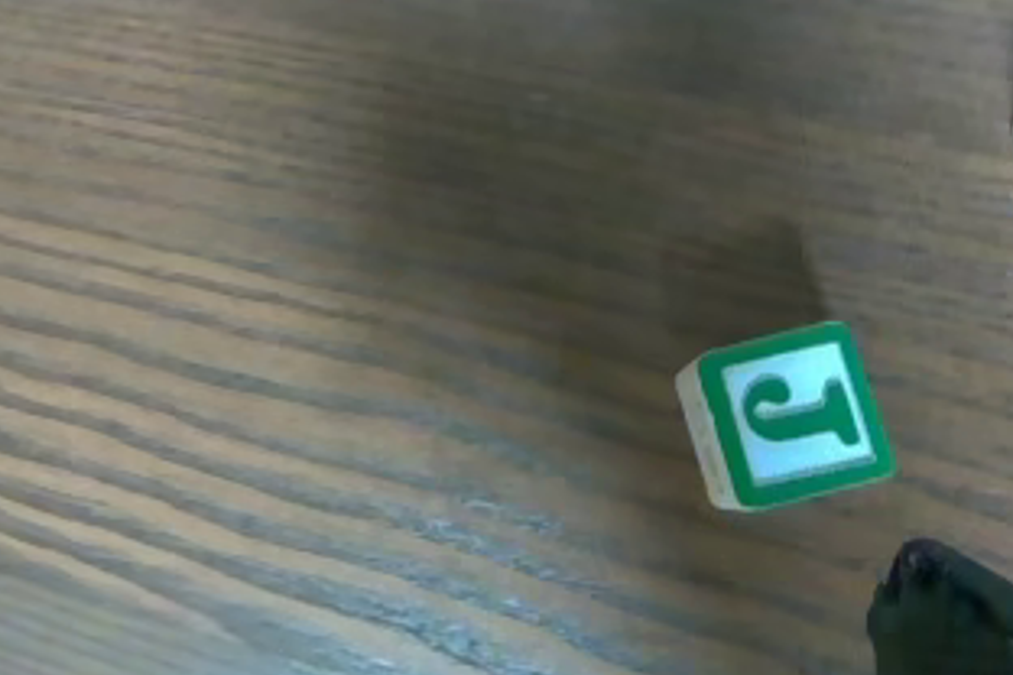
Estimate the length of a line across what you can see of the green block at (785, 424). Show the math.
Real size ≈ 3.0 cm
Endpoints: (763, 338), (805, 498)
Size in pixels = √((805 − 763)² + (498 − 338)²) = 165 px
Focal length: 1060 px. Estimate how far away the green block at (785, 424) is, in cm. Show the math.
Distance from the camera = focal length × real size ÷ size in pixels = 1060 × 3.0 ÷ 165 = 19.3 cm
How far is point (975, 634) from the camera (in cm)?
7.8
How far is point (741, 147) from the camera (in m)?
0.24
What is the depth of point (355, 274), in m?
0.24
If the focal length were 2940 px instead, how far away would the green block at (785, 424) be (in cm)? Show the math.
Distance from the camera = focal length × real size ÷ size in pixels = 2940 × 3.0 ÷ 165 = 53.5 cm
